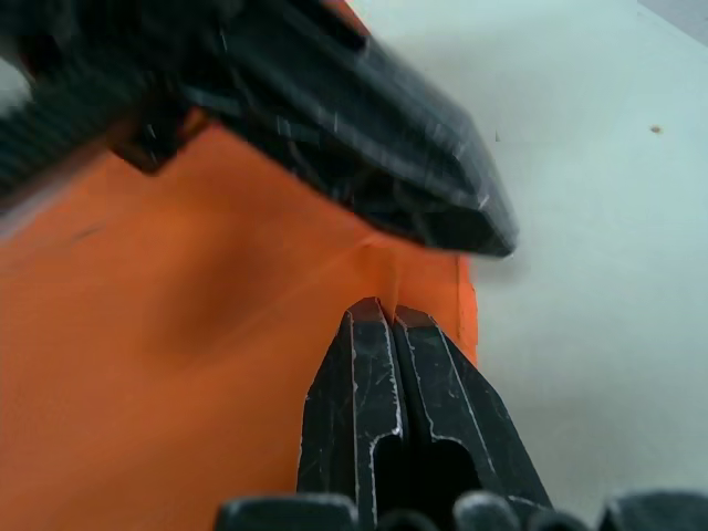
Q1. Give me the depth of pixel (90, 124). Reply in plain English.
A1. Looking through the camera, pixel (90, 124) is about 2.5 in away.

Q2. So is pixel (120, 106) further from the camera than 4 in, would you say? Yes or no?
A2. No

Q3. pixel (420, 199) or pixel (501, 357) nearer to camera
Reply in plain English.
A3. Of pixel (420, 199) and pixel (501, 357), the lower depth value goes to pixel (420, 199).

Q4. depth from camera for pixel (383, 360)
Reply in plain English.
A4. The distance between the camera and pixel (383, 360) comes out to 2.7 in.

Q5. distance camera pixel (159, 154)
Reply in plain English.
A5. In camera coordinates, pixel (159, 154) has a depth of 3.6 in.

